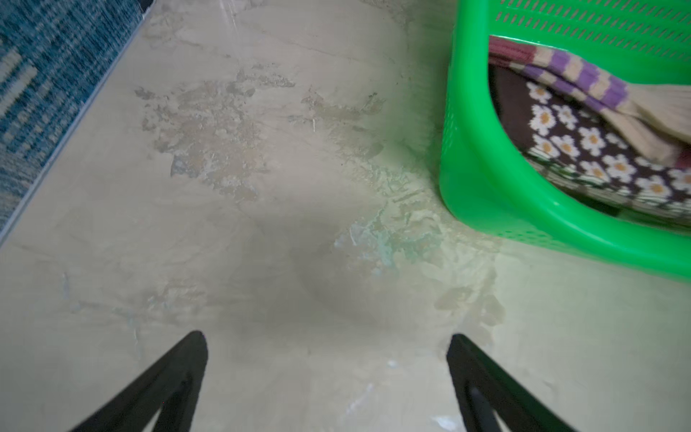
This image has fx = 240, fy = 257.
depth of the dark brown daisy sock located at <583, 150>
Answer in mm. Just the number.
164
Would you say pixel <441, 330> sits under 90 millimetres away from the camera?
no
depth from camera for pixel <151, 26>
Answer in mm. Just the number.
242
how far apart the dark brown daisy sock located at <583, 150> and pixel <441, 330>
Answer in mm. Just the number.
150
Next: pixel <245, 172> or pixel <617, 254>, which is closer to the camera?
pixel <617, 254>
Quick one: pixel <518, 283> or pixel <250, 35>, which is farther out from the camera?
pixel <250, 35>
Let me know the depth of pixel <285, 31>. Answer in mm. Just the number.
243
Please compute the straight-line distance between pixel <518, 283> and pixel <151, 26>. Answer in mm. Just the number.
392
